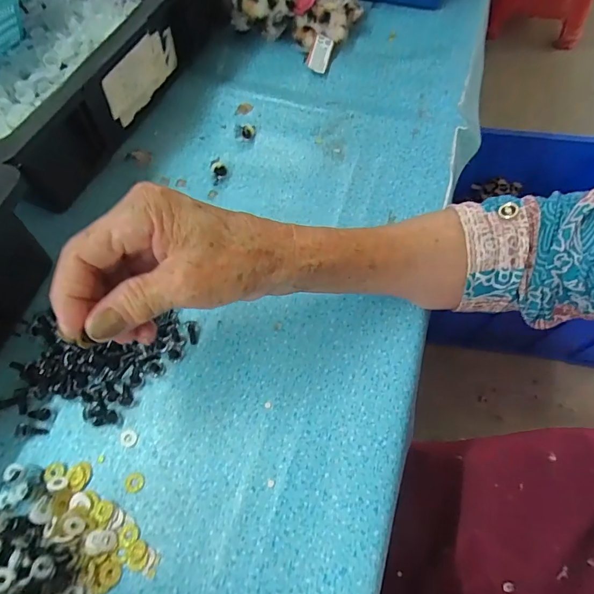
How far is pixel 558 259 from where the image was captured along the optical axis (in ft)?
0.915

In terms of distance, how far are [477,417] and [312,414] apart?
0.829 m

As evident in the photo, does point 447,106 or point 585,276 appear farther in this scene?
point 447,106

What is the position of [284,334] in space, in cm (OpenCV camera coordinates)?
(-0.9, 2.8, 31.5)

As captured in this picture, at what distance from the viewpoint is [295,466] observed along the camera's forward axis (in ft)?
0.887

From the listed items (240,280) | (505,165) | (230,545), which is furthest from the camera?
(505,165)

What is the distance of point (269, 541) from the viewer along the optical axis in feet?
0.822

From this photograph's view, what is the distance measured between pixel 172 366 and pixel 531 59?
1821 mm

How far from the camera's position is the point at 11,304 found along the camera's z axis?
32.7 centimetres

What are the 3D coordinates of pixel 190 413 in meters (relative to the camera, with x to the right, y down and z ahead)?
(-0.073, 0.080, 0.288)

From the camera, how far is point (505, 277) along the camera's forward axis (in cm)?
29.0

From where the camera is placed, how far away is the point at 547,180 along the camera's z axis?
1.119 m

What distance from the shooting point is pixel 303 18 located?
44.8cm

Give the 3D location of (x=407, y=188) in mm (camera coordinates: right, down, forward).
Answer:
(99, -98, 379)

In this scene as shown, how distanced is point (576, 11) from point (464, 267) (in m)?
1.718

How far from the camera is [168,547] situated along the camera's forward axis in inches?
9.90

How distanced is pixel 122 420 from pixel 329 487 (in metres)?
0.145

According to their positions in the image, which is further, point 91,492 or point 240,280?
point 91,492

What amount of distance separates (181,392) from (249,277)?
0.118 metres

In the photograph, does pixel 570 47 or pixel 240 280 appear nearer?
pixel 240 280

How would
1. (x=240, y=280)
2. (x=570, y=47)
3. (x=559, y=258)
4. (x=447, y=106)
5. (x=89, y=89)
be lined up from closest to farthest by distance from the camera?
(x=240, y=280) < (x=559, y=258) < (x=89, y=89) < (x=447, y=106) < (x=570, y=47)

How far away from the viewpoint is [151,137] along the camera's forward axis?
412 mm

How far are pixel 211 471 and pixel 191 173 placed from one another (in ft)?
0.847
